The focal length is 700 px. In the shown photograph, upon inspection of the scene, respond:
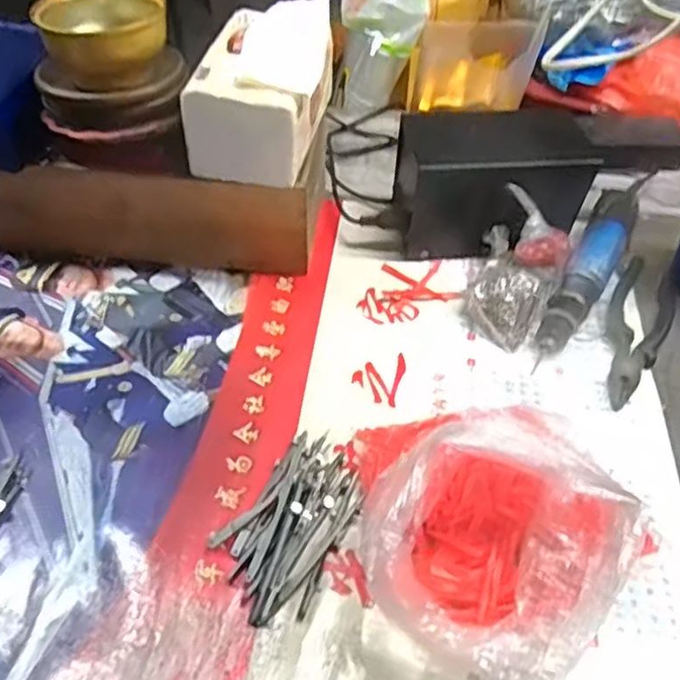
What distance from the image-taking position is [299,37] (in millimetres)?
541

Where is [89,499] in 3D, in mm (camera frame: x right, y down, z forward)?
(-173, 110, 484)

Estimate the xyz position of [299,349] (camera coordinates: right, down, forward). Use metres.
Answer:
(-0.034, 0.008, 0.583)

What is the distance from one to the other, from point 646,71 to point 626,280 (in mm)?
301

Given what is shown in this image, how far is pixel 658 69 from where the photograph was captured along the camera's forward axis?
2.563 ft

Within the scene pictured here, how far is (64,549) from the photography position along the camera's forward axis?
459 millimetres

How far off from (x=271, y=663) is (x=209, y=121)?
38.1cm

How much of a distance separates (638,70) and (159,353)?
611 millimetres

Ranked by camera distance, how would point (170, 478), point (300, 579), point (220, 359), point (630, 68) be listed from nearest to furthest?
point (300, 579), point (170, 478), point (220, 359), point (630, 68)

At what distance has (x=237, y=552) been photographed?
45.4cm

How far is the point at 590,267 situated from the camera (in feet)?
1.962

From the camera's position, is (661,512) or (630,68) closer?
(661,512)

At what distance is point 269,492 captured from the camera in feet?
1.581

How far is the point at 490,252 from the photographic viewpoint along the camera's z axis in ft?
2.109

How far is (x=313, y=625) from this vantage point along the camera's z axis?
0.426 metres

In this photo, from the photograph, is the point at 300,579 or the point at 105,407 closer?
the point at 300,579

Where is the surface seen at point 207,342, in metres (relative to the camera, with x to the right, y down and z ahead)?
(-0.110, 0.002, 0.587)

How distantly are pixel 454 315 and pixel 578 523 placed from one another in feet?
0.757

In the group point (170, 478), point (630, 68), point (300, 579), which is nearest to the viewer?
point (300, 579)

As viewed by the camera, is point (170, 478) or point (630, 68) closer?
point (170, 478)

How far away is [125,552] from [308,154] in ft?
1.116

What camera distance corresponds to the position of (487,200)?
0.618 metres

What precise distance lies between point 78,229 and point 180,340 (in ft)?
0.483
